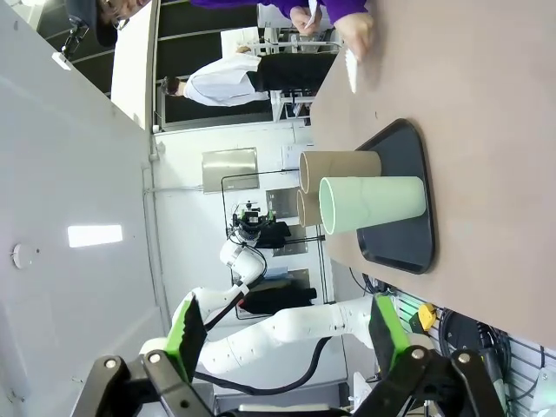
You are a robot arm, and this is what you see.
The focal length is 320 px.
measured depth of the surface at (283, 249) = 4.28 m
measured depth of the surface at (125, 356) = 2.64 m
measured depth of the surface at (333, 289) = 4.31 m
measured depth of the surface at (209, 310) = 1.07 m
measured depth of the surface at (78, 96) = 2.17 m
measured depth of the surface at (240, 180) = 4.27 m
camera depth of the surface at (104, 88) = 3.92 m
